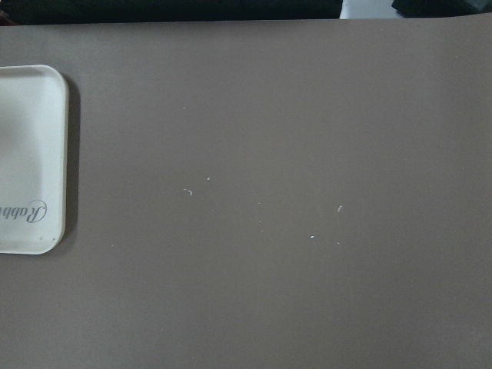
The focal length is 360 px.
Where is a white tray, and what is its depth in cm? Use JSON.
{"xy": [33, 90], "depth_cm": 42.8}
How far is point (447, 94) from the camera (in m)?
0.348
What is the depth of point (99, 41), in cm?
41.4
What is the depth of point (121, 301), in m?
0.416
